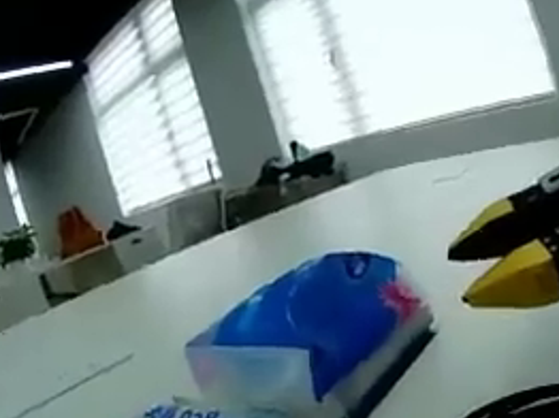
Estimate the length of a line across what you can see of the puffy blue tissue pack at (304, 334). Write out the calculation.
Physical span: about 9.3 cm
Opposite edges: (266, 284), (366, 415)
Span in pixels = sqrt((366 - 266)^2 + (415 - 284)^2) = 165 px
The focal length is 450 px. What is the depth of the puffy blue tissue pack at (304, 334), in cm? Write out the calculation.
Distance = focal length * physical span / span in pixels = 450 * 9.3 / 165 = 25.4 cm
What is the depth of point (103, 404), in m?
0.346
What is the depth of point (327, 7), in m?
2.431
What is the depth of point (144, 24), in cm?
349.4
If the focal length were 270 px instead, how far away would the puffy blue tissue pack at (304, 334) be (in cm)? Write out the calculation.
Distance = focal length * physical span / span in pixels = 270 * 9.3 / 165 = 15.2 cm
